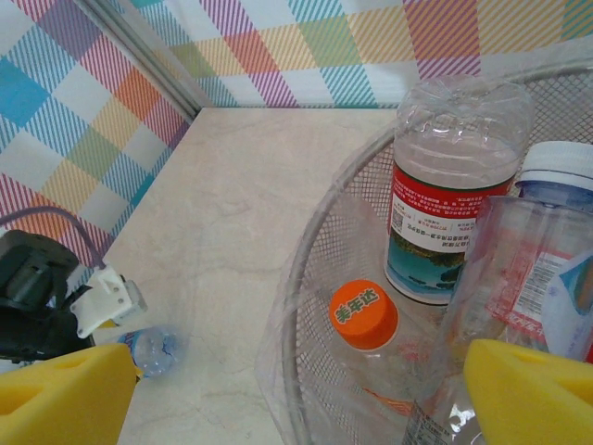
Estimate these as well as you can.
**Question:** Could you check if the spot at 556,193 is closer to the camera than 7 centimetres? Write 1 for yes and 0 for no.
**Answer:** 0

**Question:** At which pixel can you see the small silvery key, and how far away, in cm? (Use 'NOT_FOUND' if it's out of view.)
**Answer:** NOT_FOUND

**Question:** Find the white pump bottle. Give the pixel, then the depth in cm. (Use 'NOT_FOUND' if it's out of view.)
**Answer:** NOT_FOUND

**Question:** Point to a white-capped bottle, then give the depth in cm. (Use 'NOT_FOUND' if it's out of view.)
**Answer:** 556,185, 14.8 centimetres

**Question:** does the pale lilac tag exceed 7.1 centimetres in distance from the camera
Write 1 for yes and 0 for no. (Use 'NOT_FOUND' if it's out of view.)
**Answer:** NOT_FOUND

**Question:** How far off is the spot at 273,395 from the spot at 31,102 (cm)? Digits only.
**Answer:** 77.3

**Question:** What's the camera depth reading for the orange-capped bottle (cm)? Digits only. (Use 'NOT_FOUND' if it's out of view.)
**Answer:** 16.8

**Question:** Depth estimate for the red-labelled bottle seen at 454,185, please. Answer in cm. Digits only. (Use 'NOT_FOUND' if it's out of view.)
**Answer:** 17.4

